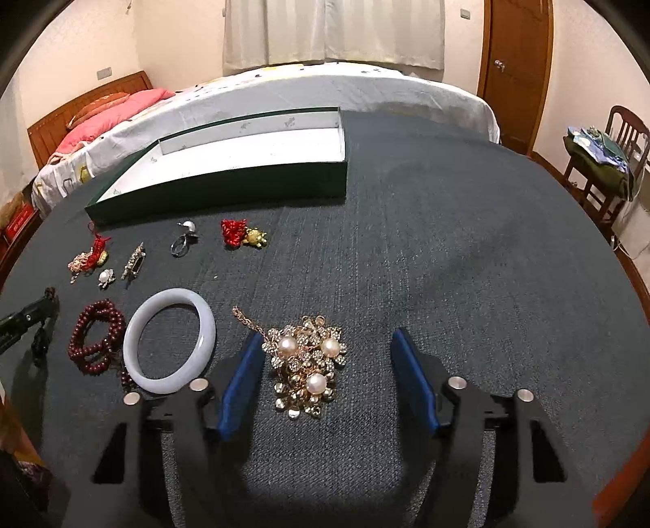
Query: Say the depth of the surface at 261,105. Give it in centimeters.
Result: 48.7 cm.
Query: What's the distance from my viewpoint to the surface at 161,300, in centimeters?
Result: 13.6 cm.
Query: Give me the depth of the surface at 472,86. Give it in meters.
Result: 1.369 m.
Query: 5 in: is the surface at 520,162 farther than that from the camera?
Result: Yes.
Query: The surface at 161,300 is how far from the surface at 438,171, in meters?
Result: 0.288 m.
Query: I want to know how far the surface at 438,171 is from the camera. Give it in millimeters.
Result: 243 mm.
